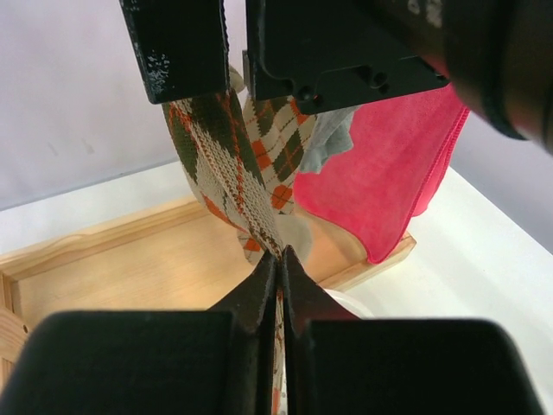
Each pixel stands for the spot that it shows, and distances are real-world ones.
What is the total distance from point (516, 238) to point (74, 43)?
80.0 centimetres

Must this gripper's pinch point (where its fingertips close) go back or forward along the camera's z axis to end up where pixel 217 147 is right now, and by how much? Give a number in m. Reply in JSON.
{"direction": "back", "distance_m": 0.019}

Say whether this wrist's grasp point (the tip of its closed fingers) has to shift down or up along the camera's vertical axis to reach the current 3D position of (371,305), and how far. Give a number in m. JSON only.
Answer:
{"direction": "down", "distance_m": 0.128}

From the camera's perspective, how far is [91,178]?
60.4cm

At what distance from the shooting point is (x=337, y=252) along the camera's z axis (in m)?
0.559

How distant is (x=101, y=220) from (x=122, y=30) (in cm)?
29.1

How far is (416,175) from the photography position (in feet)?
1.335

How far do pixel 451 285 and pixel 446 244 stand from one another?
84 millimetres

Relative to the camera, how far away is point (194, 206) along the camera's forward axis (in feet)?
1.787

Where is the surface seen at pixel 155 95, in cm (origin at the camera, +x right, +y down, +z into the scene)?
(-3.2, -2.9, 8.6)

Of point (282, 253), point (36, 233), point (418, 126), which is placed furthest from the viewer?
point (36, 233)

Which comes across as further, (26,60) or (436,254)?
(436,254)

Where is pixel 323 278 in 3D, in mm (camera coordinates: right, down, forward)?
(65, 108, 524)

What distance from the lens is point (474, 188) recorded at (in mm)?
716

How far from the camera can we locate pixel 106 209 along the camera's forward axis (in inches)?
22.39

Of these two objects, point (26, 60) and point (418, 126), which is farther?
point (26, 60)

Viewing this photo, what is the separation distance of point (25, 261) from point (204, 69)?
500 millimetres

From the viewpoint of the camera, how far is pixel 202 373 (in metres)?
0.031

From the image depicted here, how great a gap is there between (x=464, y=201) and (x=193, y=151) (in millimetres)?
686

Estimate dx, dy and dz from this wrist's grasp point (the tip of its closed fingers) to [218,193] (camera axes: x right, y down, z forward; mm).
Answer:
(-24, -25, -13)

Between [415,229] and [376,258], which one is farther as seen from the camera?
[415,229]

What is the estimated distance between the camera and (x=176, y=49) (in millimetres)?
80

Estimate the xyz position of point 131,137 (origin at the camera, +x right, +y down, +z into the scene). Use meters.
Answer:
(-0.264, -0.126, 0.594)

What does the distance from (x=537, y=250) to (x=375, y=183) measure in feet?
1.331

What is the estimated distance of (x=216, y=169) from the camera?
5.24 inches

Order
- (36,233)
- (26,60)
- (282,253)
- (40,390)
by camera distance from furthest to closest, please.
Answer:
(36,233)
(26,60)
(282,253)
(40,390)

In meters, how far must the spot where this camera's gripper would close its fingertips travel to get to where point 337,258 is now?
0.417
